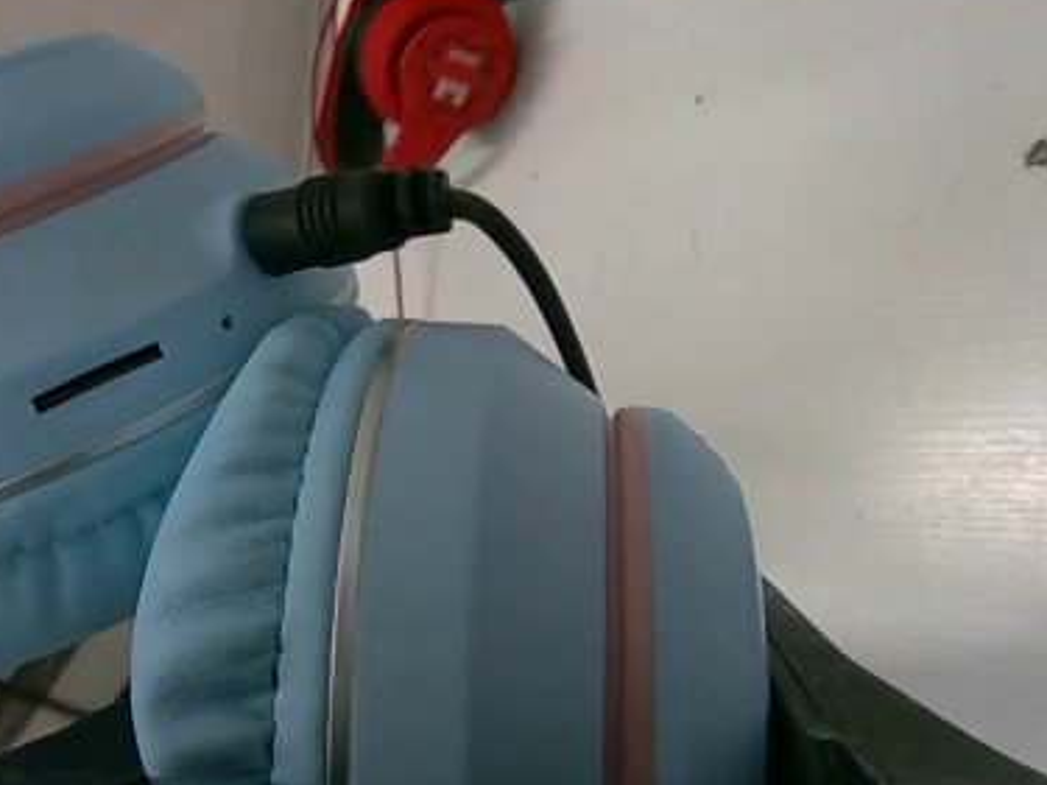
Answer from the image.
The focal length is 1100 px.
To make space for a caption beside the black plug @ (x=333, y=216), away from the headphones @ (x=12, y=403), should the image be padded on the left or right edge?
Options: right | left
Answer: right
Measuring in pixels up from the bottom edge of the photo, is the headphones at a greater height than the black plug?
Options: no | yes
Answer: no
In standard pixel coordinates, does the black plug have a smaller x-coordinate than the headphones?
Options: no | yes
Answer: no
